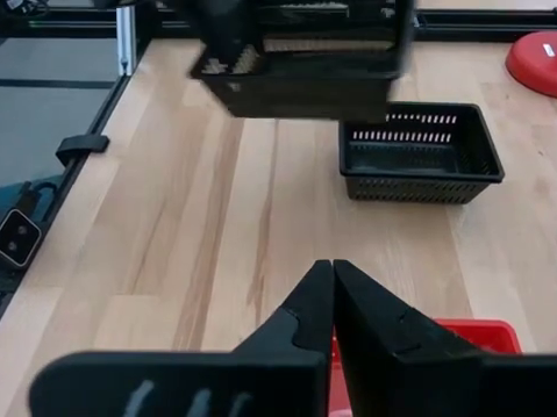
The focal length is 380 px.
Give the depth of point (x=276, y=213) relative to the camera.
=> Maybe 39.9 centimetres.
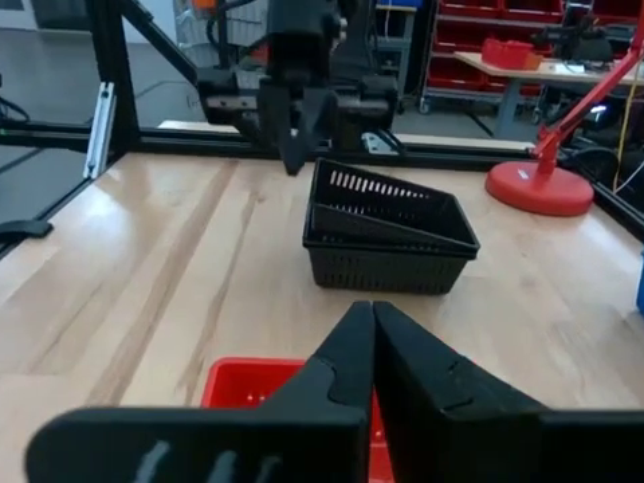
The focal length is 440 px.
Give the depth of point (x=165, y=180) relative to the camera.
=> Maybe 61.0 centimetres.
